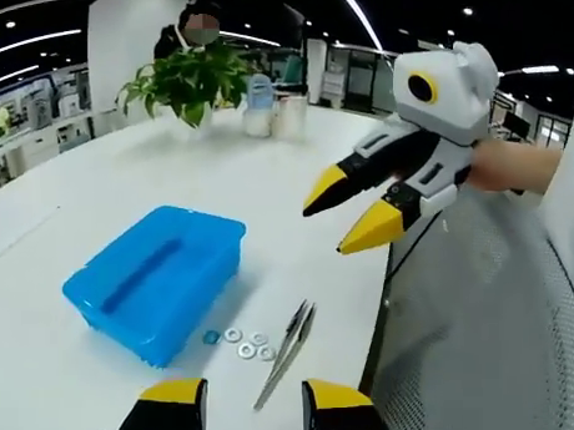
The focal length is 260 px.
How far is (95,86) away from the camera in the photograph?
2368 millimetres

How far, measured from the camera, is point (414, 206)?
0.542ft

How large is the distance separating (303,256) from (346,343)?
0.422 feet

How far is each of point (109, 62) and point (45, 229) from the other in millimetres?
2960

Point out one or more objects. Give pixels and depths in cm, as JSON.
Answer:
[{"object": "washers", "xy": [246, 349], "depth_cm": 20.4}, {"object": "metal tweezers", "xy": [283, 354], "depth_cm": 20.4}]

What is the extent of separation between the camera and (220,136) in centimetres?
81.3

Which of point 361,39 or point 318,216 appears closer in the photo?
point 318,216

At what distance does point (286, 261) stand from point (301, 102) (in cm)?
57.6

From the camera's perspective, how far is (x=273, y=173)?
1.802ft

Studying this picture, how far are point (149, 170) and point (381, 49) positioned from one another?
221.61 inches

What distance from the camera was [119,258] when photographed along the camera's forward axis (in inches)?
9.28

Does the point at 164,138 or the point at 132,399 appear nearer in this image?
the point at 132,399

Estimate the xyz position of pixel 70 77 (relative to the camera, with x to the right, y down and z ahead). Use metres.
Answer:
(-3.912, -2.853, 3.223)

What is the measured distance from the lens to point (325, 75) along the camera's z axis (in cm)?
525.9

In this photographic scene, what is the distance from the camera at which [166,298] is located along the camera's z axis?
0.238 m

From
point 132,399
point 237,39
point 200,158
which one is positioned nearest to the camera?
point 132,399

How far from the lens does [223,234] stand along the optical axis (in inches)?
11.35

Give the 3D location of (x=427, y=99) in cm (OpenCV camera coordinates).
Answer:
(10.6, -8.9, 16.4)
